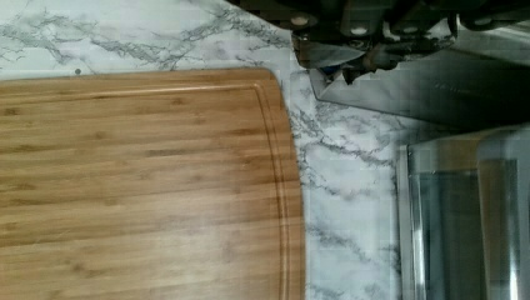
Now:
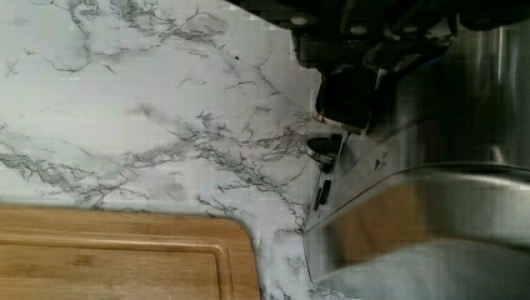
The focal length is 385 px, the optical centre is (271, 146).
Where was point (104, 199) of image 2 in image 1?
[176, 64]
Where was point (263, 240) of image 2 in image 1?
[283, 80]
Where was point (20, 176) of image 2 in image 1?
[118, 56]
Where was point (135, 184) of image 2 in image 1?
[194, 52]
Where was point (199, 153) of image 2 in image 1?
[231, 25]
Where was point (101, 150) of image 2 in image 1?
[166, 31]
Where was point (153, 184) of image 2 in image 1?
[205, 51]
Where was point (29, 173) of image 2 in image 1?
[123, 53]
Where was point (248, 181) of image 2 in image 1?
[268, 42]
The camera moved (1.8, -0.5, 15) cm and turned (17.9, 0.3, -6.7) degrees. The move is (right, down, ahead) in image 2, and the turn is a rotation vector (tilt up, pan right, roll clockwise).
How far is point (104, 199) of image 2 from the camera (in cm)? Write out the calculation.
Same point in image 1: (176, 64)
Lens distortion: small
With the camera's turn undone = (176, 64) rotated by (-17.9, -0.3, 6.7) degrees = (179, 175)
Shift in x = 179 - 104 = 75 px
Pixels from centre = 179 - 271 = -92 px
Depth = (focal length * move right - pixels from centre * move ahead) / shift = (385 * 1.8 - (-92) * 15) / 75 = (693 - (-1380)) / 75 = 2073 / 75 = 27.6 cm
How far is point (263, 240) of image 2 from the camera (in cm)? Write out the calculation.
Same point in image 1: (283, 80)
Lens distortion: small
With the camera's turn undone = (283, 80) rotated by (-17.9, -0.3, 6.7) degrees = (281, 203)
Shift in y = 203 - 240 = -37 px
Pixels from centre = 203 - 146 = 57 px
Depth = (focal length * move down - pixels from centre * move ahead) / shift = (385 * (-0.5) - 57 * 15) / (-37) = (-192.5 - 855) / (-37) = -1047.5 / (-37) = 28.3 cm
